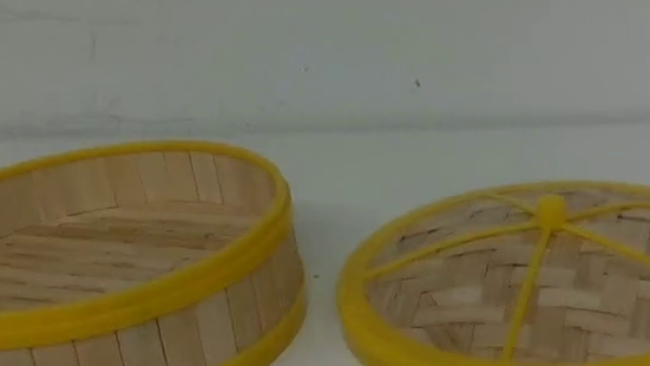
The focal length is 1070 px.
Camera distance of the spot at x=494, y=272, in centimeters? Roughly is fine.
roughly 51 cm
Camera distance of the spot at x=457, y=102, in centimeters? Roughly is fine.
roughly 81 cm
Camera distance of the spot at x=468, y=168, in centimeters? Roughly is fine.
roughly 74 cm
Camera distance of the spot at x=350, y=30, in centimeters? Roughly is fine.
roughly 81 cm
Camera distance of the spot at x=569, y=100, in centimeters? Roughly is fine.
roughly 78 cm
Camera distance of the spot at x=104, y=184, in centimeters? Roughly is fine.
roughly 66 cm
